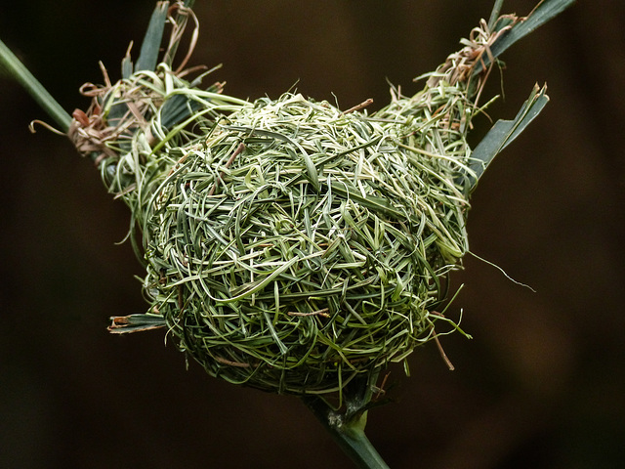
**Question:** Is the nest dome out past 10 cm from the camera? Answer yes or no.
**Answer:** yes

**Question:** Is the gap between the camera and the spot at column 373, row 184 smaller than 20 cm? Answer yes or no.
**Answer:** no

**Question:** How far away from the viewer does the spot at column 284, row 163 sit?
**Answer:** 35.6 cm

**Question:** what is distance of the spot at column 211, row 316 to the camera
**Answer:** 34.9 cm

**Question:** Distance from the nest dome @ column 306, row 240 to the long slender leaf @ column 507, row 132?
**Answer:** 10.7 cm

**Question:** The spot at column 89, row 137 is how far from the spot at column 373, row 184?
**Answer:** 15.7 cm

